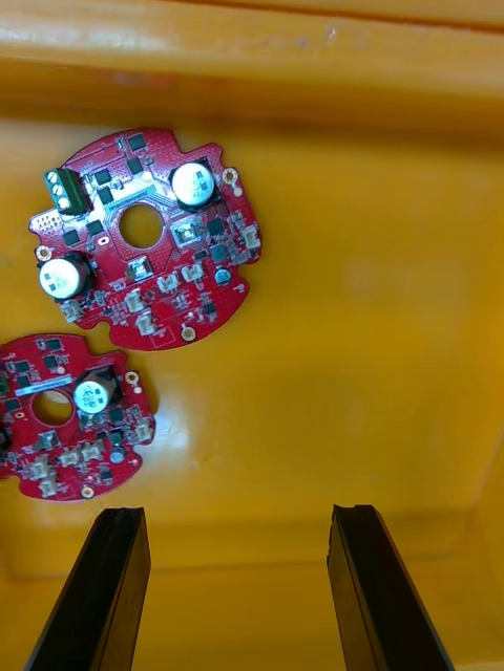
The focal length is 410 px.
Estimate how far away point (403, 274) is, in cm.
20.0
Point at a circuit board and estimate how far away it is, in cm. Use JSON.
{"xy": [193, 278], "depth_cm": 17.1}
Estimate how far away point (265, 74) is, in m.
0.106
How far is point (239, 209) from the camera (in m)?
0.172
